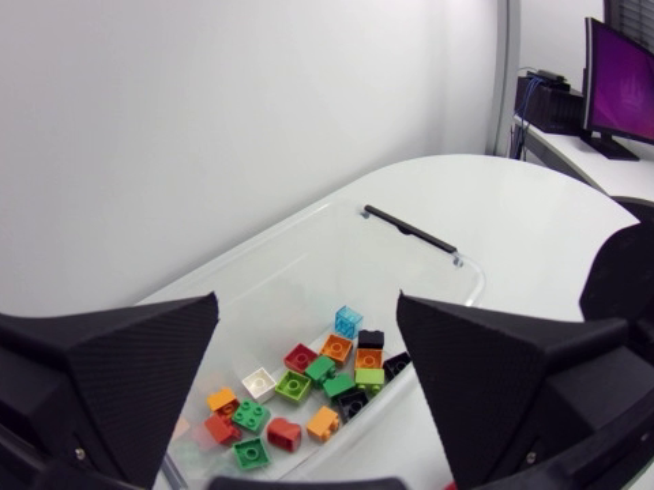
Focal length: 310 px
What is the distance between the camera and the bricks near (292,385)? 334 millimetres
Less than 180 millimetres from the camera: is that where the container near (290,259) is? No
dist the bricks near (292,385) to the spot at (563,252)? 552 millimetres
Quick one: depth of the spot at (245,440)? 268 millimetres
